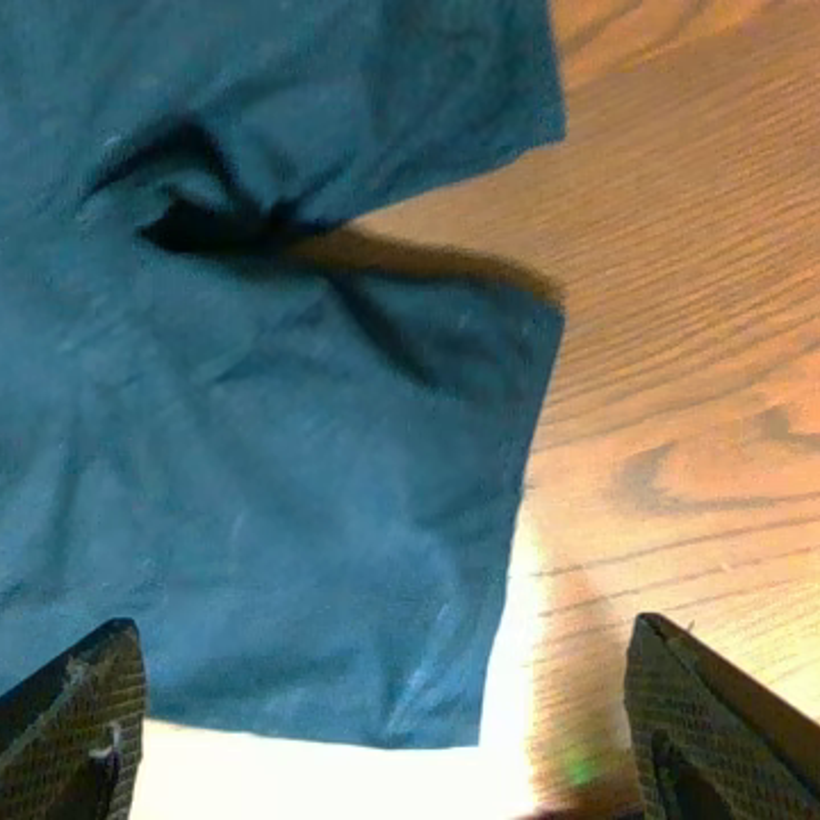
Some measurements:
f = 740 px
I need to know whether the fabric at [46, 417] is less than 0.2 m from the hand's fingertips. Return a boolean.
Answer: False
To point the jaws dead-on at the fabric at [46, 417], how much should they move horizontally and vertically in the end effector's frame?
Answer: 0.173 m left, then 0.091 m down
